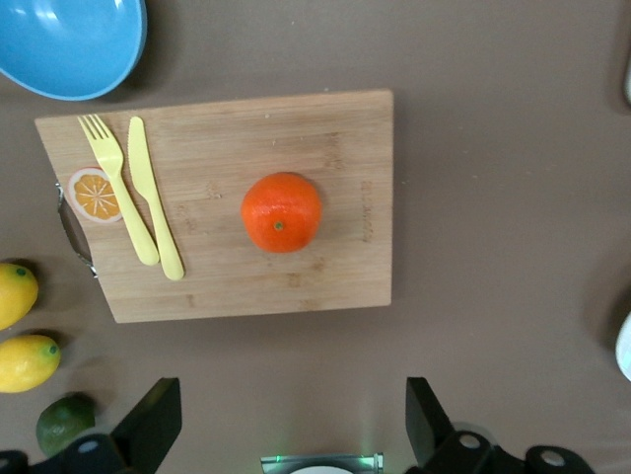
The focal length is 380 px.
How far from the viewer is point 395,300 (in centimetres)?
46.1

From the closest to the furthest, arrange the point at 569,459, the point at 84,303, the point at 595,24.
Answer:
the point at 569,459, the point at 595,24, the point at 84,303

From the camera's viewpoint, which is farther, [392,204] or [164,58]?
[392,204]

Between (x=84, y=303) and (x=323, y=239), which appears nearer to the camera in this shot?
(x=323, y=239)

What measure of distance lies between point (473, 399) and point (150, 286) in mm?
461

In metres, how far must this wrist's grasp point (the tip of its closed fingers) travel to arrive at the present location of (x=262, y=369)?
0.367

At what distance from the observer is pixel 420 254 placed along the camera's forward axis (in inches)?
17.03

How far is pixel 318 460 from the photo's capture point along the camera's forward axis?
23.60 inches

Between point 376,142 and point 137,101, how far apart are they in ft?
0.743

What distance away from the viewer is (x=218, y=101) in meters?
0.354

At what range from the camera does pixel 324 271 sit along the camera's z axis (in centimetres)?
42.6

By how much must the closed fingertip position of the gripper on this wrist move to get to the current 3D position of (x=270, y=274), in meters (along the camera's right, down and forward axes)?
(-0.043, -0.026, 0.263)

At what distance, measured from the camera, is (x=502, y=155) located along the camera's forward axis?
1.254 ft

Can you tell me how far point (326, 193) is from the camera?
15.14 inches

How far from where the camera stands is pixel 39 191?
39.0cm

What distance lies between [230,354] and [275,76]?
339mm

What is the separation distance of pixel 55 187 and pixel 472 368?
0.545m

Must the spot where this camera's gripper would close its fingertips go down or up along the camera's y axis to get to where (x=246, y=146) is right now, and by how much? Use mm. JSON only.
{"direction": "up", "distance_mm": 152}

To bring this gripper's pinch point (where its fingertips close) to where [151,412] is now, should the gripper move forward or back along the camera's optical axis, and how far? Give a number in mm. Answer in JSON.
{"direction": "back", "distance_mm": 40}

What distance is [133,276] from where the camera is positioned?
16.77 inches

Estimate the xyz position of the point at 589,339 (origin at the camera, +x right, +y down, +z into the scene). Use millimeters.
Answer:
(354, 128, 495)

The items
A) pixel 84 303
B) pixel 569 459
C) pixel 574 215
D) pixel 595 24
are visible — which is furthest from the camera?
pixel 84 303

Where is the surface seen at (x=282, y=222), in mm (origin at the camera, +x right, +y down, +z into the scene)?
(-32, -16, 335)

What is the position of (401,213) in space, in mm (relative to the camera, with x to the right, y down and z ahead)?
(89, -29, 410)

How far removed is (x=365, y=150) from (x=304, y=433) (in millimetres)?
429

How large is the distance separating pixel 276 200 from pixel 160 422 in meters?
0.224
